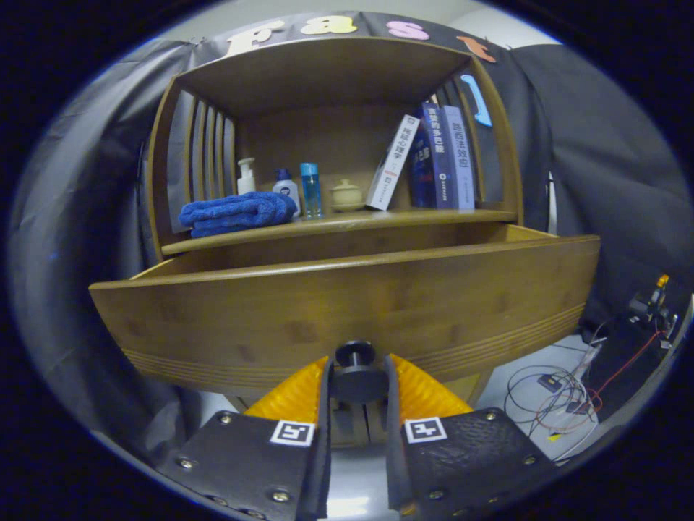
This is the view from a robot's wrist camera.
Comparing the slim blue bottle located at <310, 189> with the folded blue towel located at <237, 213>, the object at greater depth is the slim blue bottle.
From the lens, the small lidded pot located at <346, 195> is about 501 millimeters away.
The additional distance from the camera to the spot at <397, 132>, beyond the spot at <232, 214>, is 113 millimeters.
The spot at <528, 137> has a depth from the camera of 616 millimeters.
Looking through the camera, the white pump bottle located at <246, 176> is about 506 millimeters away.
